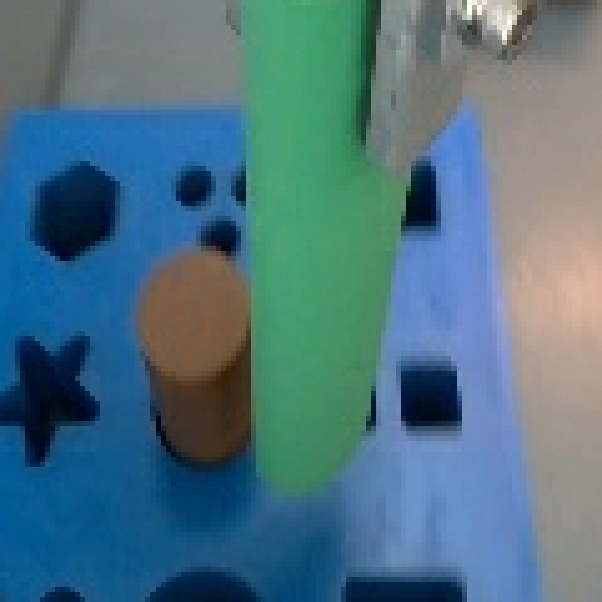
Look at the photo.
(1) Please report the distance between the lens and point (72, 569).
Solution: 29.1 cm.
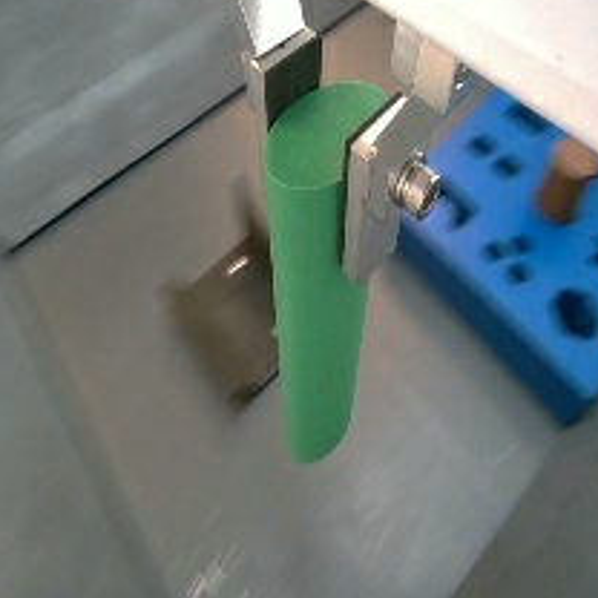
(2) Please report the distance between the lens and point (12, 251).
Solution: 51.8 cm.
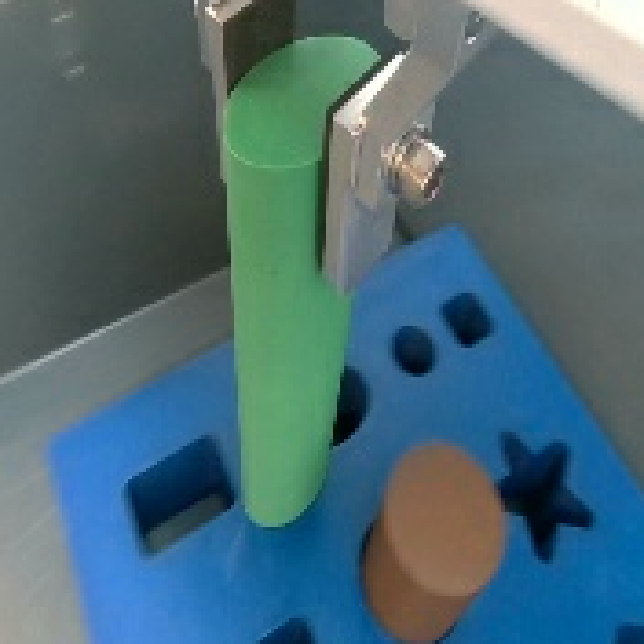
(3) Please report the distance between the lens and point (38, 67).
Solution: 25.5 cm.
